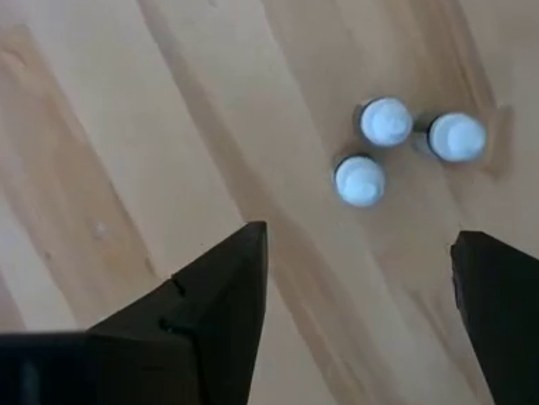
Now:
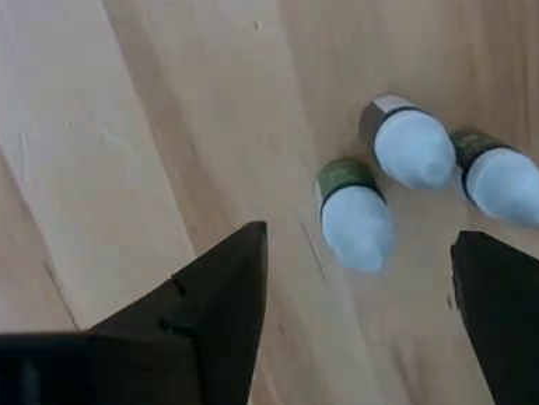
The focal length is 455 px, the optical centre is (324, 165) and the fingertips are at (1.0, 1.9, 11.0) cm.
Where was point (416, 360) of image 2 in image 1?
[435, 304]
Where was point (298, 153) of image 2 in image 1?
[313, 150]
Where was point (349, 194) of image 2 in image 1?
[354, 172]
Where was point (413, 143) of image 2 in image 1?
[391, 121]
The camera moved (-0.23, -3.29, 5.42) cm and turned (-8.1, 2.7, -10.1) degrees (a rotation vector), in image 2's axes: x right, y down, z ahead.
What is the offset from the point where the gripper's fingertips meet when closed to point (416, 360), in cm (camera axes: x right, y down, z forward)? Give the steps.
In image 1: (435, 304)
Lens distortion: small
Corrected for the turn = (435, 304) rotated by (8.1, -2.7, 10.1) degrees = (390, 250)
Shift in y = 250 - 360 = -110 px
Pixels from centre = 250 - 165 = 85 px
Depth = (focal length * move down - pixels from centre * move ahead) / shift = (455 * (-3.29) - 85 * 5.42) / (-110) = (-1496.95 - 460.7) / (-110) = -1957.65 / (-110) = 17.8 cm
Right of the camera = (x - centre x) * depth / focal length = (416 - 324) * 17.8 / 455 = 3.6 cm
Down from the camera = (y - centre y) * depth / focal length = (360 - 165) * 17.8 / 455 = 7.6 cm
From the fingertips = (right, down, depth) - fingertips = (3.6, 7.6, 17.8) - (1.0, 1.9, 11.0) = (2.6, 5.7, 6.8) cm
If I closed now, would that point be between the fingertips? no
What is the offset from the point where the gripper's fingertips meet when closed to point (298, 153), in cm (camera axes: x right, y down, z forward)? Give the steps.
In image 1: (313, 150)
Lens distortion: small
Corrected for the turn = (313, 150) rotated by (8.1, -2.7, 10.1) degrees = (300, 81)
Shift in y = 81 - 153 = -72 px
Pixels from centre = 81 - 165 = -84 px
Depth = (focal length * move down - pixels from centre * move ahead) / shift = (455 * (-3.29) - (-84) * 5.42) / (-72) = (-1496.95 - (-455.28)) / (-72) = -1041.67 / (-72) = 14.5 cm
Right of the camera = (x - centre x) * depth / focal length = (298 - 324) * 14.5 / 455 = -0.8 cm
Down from the camera = (y - centre y) * depth / focal length = (153 - 165) * 14.5 / 455 = -0.4 cm
From the fingertips = (right, down, depth) - fingertips = (-0.8, -0.4, 14.5) - (1.0, 1.9, 11.0) = (-1.8, -2.3, 3.5) cm
If I closed now, would that point be between the fingertips? no
